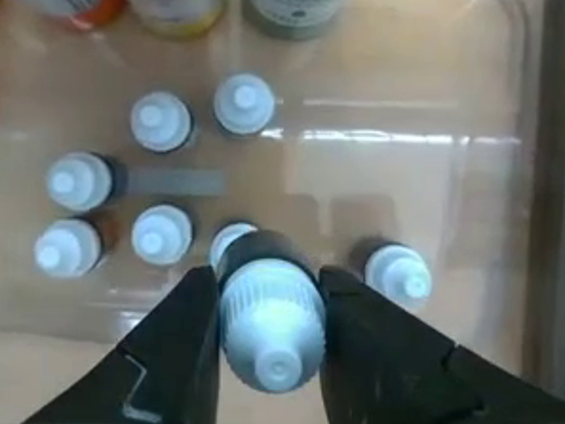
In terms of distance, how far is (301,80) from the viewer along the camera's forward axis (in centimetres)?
22.0

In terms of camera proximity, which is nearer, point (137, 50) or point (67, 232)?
point (67, 232)

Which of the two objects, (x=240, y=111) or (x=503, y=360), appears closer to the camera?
(x=240, y=111)

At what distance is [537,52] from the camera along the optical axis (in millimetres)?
226

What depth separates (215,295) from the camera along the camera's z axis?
0.306 feet

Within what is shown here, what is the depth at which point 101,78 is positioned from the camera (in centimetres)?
21.4

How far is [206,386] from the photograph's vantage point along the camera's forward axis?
0.076 metres

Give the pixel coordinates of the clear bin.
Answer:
(493, 143)

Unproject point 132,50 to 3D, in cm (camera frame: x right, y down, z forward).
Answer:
(-5.4, -5.8, 21.4)

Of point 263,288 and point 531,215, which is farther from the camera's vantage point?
point 531,215

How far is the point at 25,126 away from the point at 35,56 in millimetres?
25

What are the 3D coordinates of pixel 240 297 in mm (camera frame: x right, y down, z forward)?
(-7, 13, 95)

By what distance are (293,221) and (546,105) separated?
9.6 centimetres

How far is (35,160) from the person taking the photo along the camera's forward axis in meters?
0.213

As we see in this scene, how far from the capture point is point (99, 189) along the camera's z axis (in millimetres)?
178

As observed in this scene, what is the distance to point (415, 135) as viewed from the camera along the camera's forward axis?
224mm

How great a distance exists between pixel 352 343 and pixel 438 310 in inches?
5.82

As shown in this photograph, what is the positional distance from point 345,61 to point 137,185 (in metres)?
0.086
